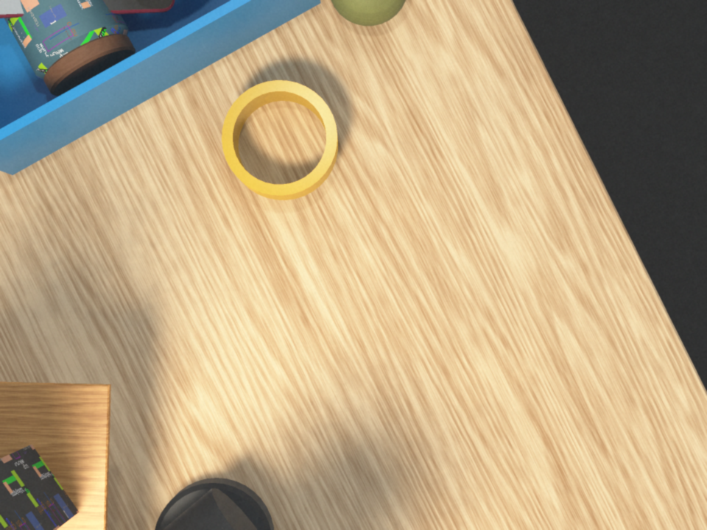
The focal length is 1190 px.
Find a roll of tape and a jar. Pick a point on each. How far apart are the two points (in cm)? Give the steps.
Roll of tape: pixel (257, 101), depth: about 98.5 cm
Jar: pixel (70, 40), depth: about 92.7 cm
Gap in the image plane: about 14.6 cm
Depth gap = 98.5 - 92.7 = 5.8 cm
Total distance = sqrt(gap in the image plane^2 + depth gap^2) = sqrt(14.6^2 + 5.8^2) = 15.7 cm
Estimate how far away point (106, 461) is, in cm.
82.6
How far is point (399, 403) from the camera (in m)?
1.006
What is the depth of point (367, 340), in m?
1.007
